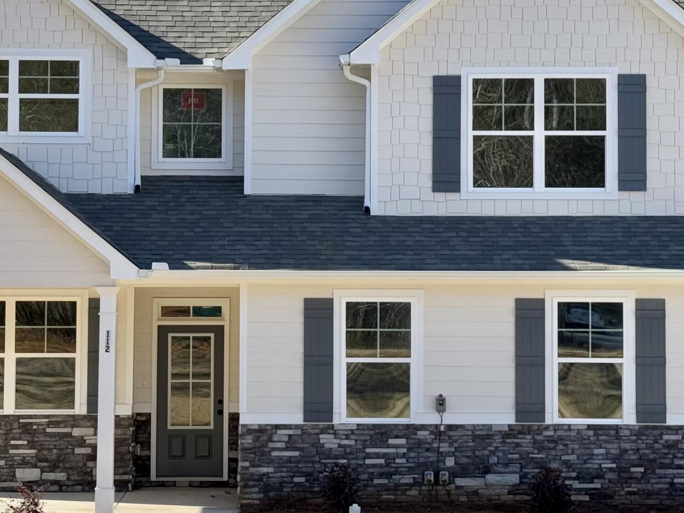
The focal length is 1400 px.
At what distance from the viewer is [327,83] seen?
56.8 feet

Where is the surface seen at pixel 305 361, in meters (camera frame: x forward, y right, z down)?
(15.91, -0.41, 1.19)

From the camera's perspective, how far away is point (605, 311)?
16091 mm

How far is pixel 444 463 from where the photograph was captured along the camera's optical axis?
1593cm

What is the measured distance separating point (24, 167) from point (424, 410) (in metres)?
5.29

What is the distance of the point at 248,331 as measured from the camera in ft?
52.2

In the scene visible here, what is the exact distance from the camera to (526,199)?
55.0ft

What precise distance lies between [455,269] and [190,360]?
3818 mm

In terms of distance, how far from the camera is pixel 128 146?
17.2 m

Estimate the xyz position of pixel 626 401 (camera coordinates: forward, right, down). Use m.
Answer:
(15.98, 3.21, 1.64)

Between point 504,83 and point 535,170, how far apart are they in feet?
3.65

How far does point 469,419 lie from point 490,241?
206cm

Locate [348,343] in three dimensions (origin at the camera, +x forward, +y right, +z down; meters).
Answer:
(16.05, 0.07, 0.99)

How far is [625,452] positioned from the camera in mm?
15946

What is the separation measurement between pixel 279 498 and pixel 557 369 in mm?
3468

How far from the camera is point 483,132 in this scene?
55.0 feet

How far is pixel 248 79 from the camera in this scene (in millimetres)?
17132

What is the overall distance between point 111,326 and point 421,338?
3554 millimetres
